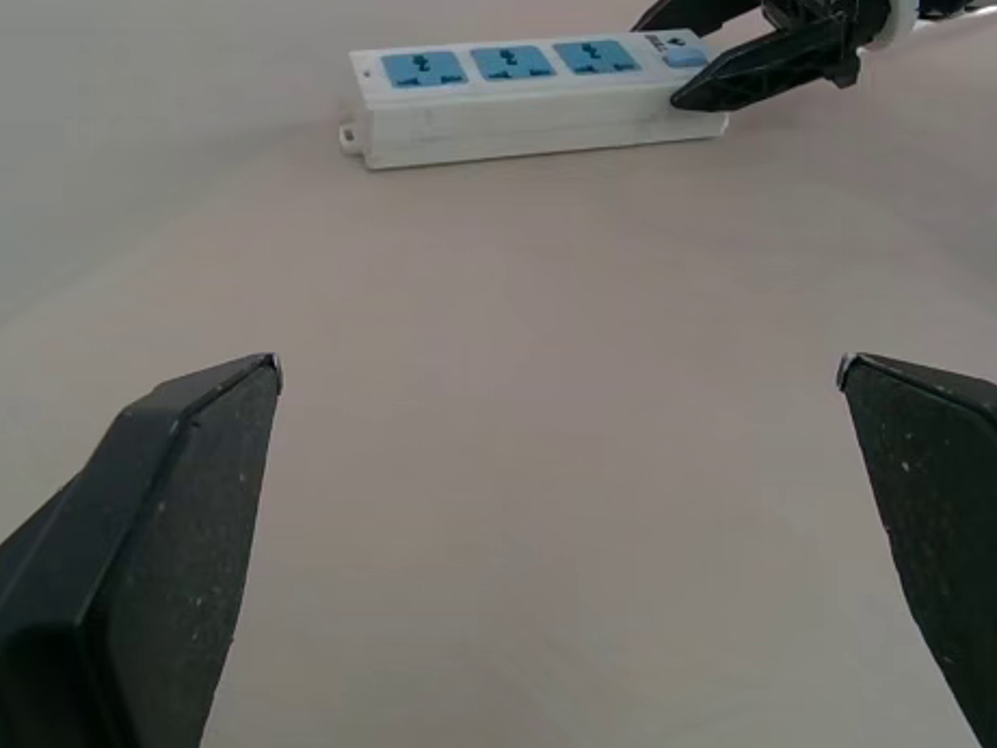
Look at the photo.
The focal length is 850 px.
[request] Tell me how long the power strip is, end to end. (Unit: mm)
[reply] 145 mm
